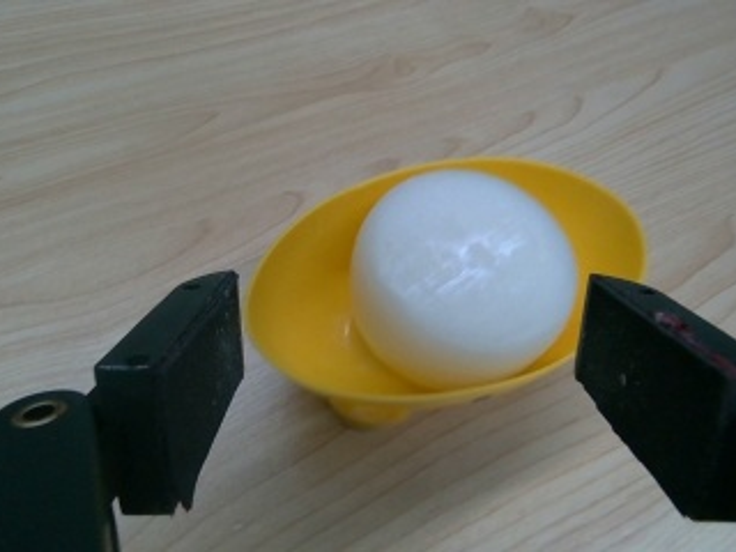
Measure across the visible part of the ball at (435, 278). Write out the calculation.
True span ~ 6.4 cm
Endpoints: (353, 278), (578, 278)
Span in the image = 578 - 353 = 225 px
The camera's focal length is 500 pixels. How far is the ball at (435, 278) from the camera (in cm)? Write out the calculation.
Depth = focal length * true span / span in the image = 500 * 6.4 / 225 = 14.2 cm
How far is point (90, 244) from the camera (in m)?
0.20
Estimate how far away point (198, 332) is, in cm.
7.8
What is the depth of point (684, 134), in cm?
26.6
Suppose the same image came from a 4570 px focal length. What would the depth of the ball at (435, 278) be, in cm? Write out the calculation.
Depth = focal length * true span / span in the image = 4570 * 6.4 / 225 = 130.0 cm
